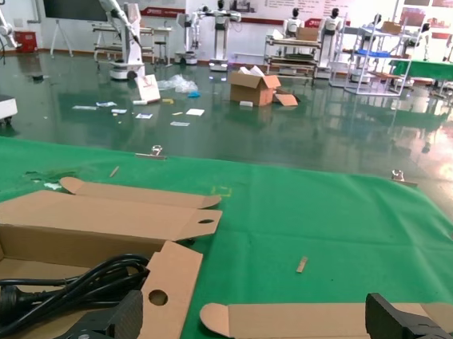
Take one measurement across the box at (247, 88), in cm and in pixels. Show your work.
Real size ≈ 55.0 cm
Edges: (231, 87), (272, 91)
Size in pixels = sqrt((272 - 231)^2 + (91 - 87)^2) = 41 px
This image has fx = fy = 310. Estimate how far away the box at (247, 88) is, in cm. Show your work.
Depth = focal length * real size / size in pixels = 310 * 55.0 / 41 = 415.9 cm
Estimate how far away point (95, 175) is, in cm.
65.1
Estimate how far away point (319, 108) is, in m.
4.14
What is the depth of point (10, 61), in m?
5.19
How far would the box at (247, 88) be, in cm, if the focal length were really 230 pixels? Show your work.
Depth = focal length * real size / size in pixels = 230 * 55.0 / 41 = 308.5 cm
